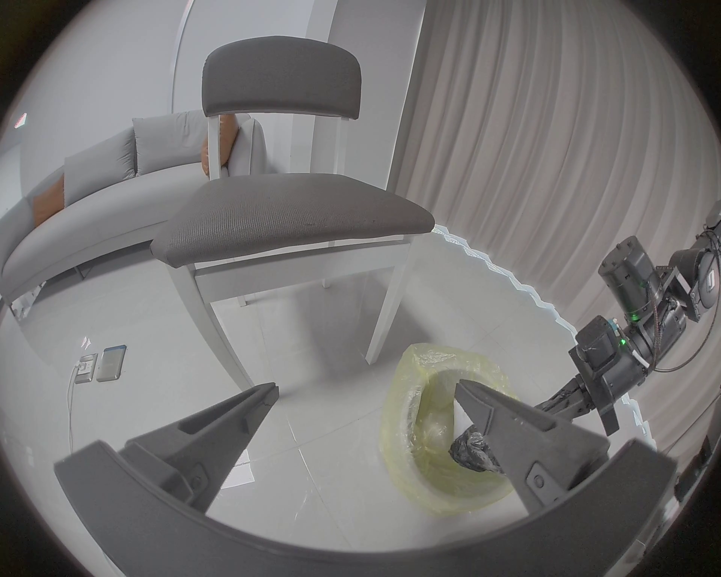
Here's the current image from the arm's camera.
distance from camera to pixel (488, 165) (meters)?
1.102 meters
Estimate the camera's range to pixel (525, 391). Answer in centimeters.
52.1 centimeters
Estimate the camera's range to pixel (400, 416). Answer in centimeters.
24.0 centimeters
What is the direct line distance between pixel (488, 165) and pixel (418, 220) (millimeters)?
1437 millimeters
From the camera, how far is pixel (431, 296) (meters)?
0.861 meters
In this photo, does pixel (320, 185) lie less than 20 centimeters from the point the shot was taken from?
no
